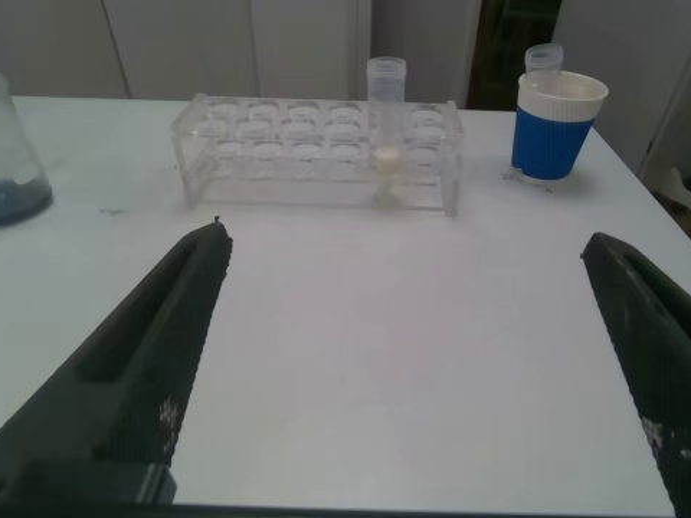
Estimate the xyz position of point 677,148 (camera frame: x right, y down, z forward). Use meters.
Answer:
(1.144, -0.380, 1.547)

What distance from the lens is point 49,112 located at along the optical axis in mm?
579

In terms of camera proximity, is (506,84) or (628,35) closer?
(628,35)

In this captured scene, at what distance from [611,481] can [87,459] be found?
0.820 ft

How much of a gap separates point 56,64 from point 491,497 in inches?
60.41

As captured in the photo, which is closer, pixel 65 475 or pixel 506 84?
pixel 65 475

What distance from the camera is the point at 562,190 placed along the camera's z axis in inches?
17.29

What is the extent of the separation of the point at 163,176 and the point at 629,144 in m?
1.54

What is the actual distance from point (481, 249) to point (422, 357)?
12.3cm

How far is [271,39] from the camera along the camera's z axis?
1241 mm

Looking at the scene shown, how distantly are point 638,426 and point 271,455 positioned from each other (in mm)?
202

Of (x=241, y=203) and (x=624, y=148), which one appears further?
(x=624, y=148)

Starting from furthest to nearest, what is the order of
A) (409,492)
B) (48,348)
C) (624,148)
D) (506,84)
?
(506,84) → (624,148) → (48,348) → (409,492)

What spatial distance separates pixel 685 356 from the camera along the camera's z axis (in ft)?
0.26

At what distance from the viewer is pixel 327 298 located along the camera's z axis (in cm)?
33.0

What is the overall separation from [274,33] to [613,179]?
1.02 meters

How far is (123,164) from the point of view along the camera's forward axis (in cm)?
48.2

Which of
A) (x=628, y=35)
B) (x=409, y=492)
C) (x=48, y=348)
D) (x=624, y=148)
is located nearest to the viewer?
(x=409, y=492)

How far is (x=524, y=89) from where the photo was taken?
406 mm

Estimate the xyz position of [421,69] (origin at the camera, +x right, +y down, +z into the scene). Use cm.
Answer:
(19.9, -49.5, 121.9)

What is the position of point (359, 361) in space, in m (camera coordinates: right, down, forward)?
(0.009, 0.063, 0.288)

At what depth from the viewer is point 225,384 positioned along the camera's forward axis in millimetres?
277

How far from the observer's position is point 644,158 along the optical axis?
58.68 inches
